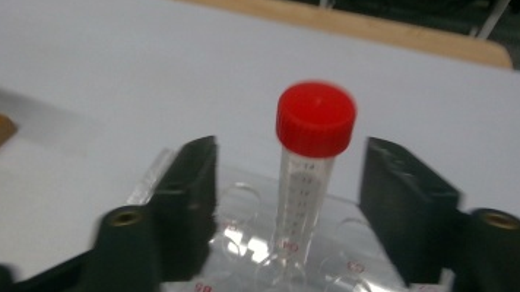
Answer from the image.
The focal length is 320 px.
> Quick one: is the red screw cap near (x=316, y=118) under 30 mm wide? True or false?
True.
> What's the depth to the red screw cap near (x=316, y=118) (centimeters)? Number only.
7.9
